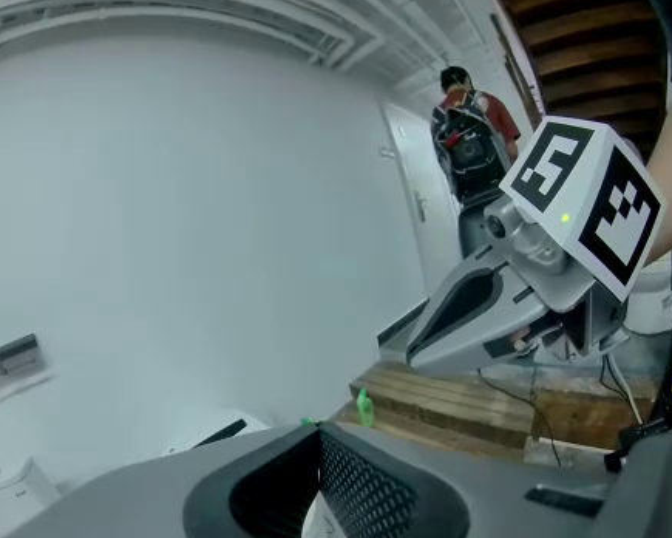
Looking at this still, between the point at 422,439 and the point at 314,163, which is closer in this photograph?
the point at 422,439

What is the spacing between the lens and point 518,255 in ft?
0.448

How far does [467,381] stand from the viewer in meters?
1.130

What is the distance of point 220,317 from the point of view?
0.968m

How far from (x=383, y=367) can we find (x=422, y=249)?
1238 millimetres

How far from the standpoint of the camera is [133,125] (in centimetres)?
79.4

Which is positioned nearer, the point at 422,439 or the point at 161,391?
the point at 161,391

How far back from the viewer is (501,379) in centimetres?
101.8

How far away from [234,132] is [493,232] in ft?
4.521

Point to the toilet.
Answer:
(218, 438)

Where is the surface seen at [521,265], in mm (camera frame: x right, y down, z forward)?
(121, -6, 134)

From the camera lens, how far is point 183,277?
2.911ft

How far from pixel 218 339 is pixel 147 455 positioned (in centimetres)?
62.9

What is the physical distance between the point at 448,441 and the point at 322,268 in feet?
3.781

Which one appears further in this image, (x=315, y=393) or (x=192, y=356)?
(x=315, y=393)

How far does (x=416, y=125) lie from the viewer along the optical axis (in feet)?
8.620

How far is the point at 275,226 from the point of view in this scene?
48.49 inches

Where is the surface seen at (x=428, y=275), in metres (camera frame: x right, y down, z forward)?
(0.930, 0.056, 2.291)
